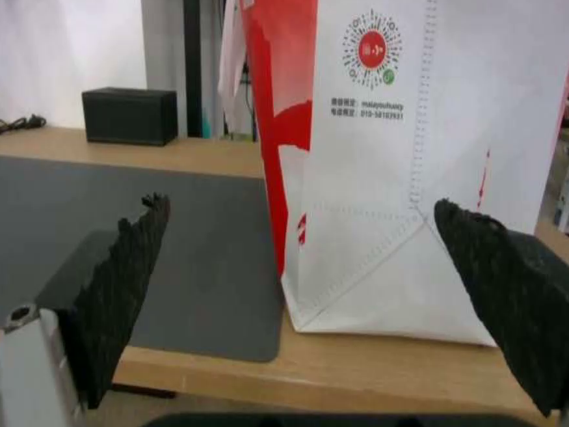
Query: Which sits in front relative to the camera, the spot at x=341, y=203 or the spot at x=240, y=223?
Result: spot at x=341, y=203
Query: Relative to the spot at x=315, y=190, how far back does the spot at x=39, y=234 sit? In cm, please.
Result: 16.1
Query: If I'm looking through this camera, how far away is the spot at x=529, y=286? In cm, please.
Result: 8.4
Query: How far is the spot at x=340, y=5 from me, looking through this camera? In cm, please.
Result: 24.2
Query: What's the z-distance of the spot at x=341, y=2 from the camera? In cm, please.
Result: 24.2
